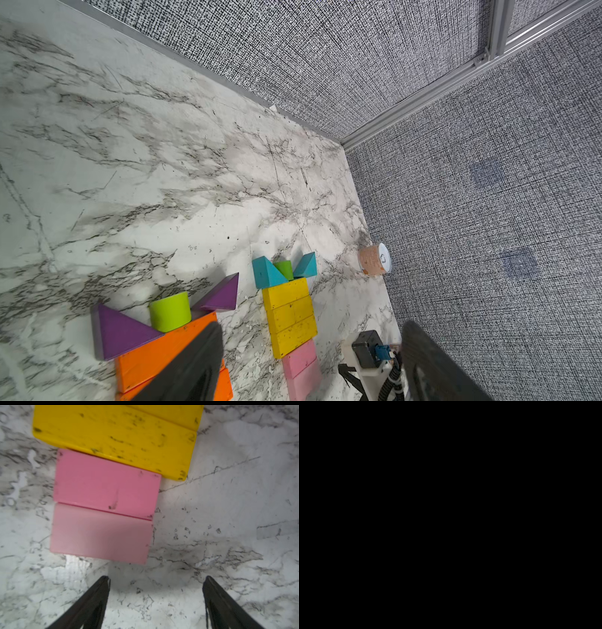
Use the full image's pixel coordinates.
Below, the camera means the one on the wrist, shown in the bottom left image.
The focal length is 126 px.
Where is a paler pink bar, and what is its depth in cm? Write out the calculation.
Pixel: (100, 535)
Edges: (51, 527), (150, 540)
Apparent span = sqrt((150 - 51)**2 + (540 - 527)**2) = 100 px
Real span ~ 6.0 cm
Depth = focal length * real span / apparent span = 126 * 6.0 / 100 = 7.6 cm
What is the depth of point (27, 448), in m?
0.080
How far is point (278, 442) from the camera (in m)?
0.106
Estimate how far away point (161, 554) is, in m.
0.104
